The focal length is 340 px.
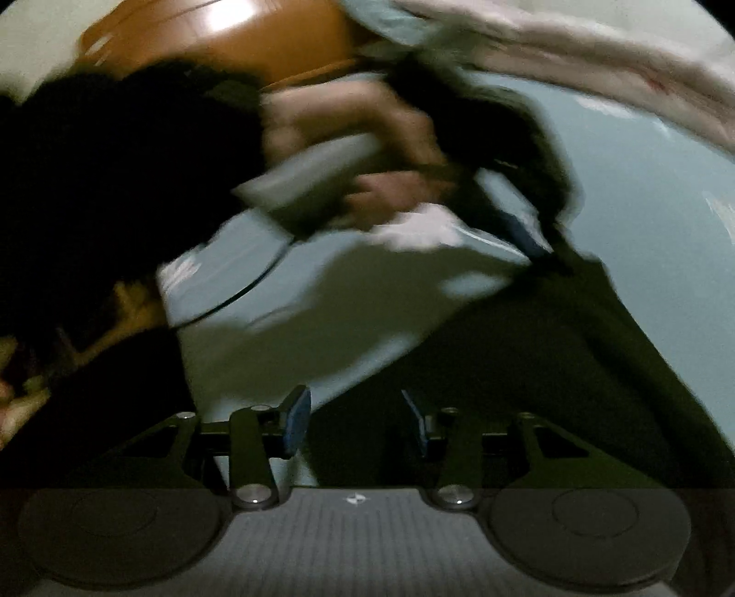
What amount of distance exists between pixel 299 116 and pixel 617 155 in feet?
1.71

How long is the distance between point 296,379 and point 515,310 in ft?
0.56

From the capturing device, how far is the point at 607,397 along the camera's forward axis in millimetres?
172

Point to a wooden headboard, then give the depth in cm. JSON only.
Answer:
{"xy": [239, 41], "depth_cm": 79.1}

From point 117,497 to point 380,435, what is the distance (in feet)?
0.55

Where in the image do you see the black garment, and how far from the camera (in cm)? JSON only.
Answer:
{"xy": [528, 357], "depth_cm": 20.9}

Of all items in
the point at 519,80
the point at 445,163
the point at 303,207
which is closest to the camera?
the point at 303,207

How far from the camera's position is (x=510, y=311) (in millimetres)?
237

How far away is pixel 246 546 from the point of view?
0.04 m

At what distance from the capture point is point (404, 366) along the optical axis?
0.760 feet

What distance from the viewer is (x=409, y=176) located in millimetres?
172

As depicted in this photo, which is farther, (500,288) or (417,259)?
(417,259)

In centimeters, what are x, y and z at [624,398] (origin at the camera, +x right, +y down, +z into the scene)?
(16.9, 5.3, 16.6)

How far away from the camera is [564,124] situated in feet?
1.60

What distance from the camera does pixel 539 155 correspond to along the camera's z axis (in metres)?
0.15

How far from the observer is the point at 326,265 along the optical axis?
13.08 inches

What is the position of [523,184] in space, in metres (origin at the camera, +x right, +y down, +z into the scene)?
(0.100, -0.081, 0.181)

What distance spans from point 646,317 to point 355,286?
0.836 feet

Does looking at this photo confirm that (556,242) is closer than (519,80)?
Yes
